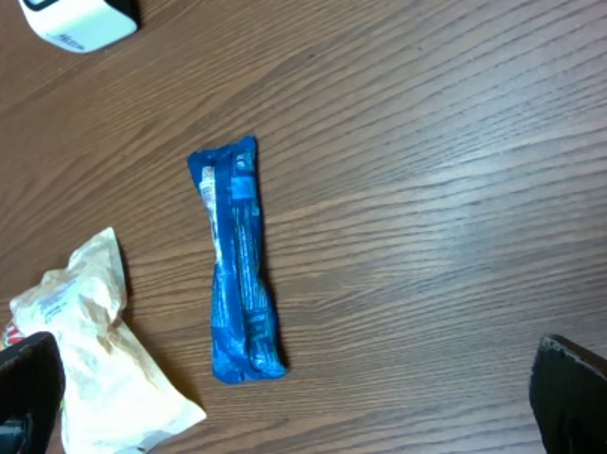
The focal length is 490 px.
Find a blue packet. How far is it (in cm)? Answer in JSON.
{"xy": [246, 361], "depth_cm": 39.4}
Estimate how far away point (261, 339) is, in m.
0.392
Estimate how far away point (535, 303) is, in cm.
31.6
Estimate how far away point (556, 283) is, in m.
0.310
